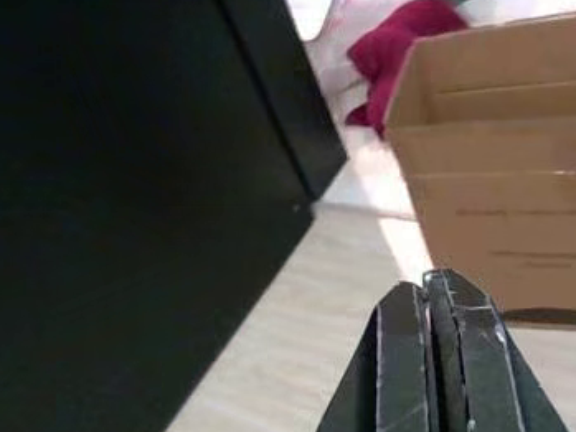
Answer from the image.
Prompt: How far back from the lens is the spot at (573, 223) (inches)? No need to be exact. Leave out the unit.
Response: 31

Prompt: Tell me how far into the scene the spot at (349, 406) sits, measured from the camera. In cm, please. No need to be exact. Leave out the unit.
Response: 8

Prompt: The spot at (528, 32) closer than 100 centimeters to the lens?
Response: yes

